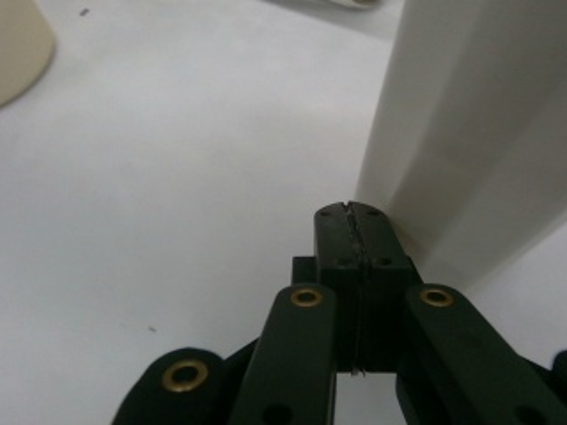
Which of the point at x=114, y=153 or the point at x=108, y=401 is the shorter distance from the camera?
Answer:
The point at x=108, y=401
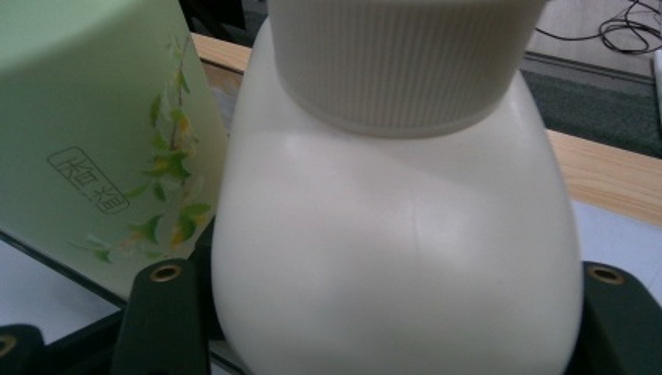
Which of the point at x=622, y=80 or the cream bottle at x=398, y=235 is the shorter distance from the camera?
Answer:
The cream bottle at x=398, y=235
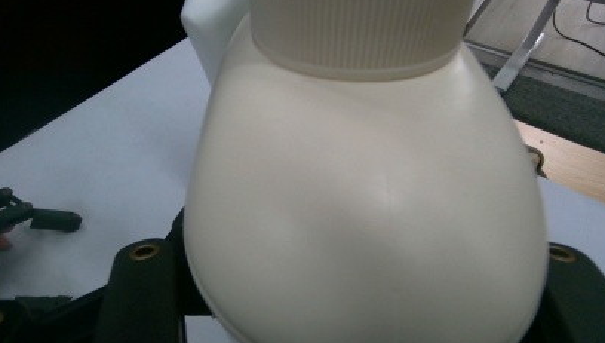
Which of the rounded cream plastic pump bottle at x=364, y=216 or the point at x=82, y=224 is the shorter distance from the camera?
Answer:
The rounded cream plastic pump bottle at x=364, y=216
